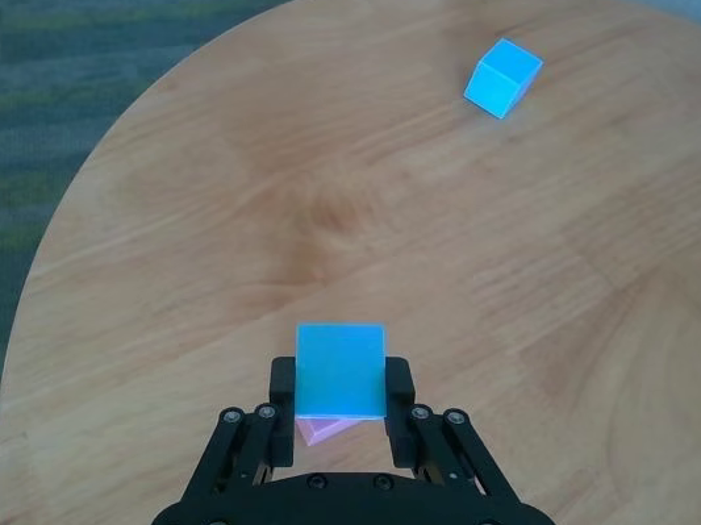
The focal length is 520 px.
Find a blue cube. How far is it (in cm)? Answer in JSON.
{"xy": [505, 71], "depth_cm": 31.6}
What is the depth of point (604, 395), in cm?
25.0
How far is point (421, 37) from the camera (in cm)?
37.1
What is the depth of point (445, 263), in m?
0.280
